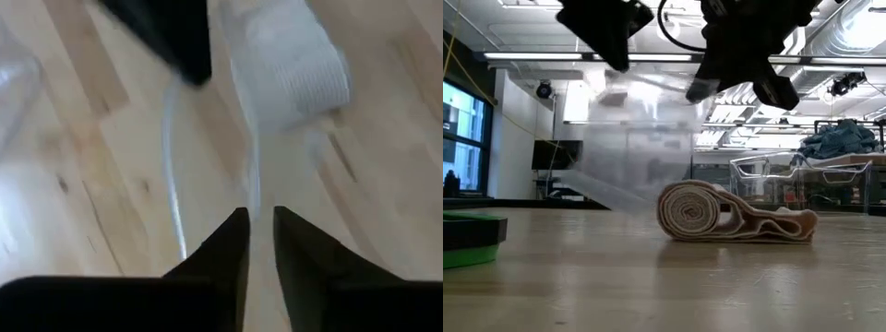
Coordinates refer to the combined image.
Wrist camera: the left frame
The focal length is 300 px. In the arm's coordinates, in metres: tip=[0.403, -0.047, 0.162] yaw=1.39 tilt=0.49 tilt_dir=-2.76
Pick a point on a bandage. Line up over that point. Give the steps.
Bandage: pixel (296, 69)
Where the gripper would land: (295, 200)
Offset right in the image: about 0.005 m
Offset up in the image: about 0.104 m
Image right, in the arm's axes = (cos(yaw), sin(yaw)) = (cos(1.39), sin(1.39)) = (0.180, 0.984)
Image up, in the arm's axes = (-sin(yaw), cos(yaw)) = (-0.984, 0.180)
Move = offset right * image right + offset up * image up = 0.005 * (0.180, 0.984) + 0.104 * (-0.984, 0.180) = (-0.101, 0.024) m
New position = tip + move = (0.403, -0.047) + (-0.101, 0.024) = (0.302, -0.023) m
Length of the move = sqrt((-0.101)^2 + 0.024^2) = 0.104 m
Lined up before the move (within 0.02 m)? 0.104 >= 0.02, so no
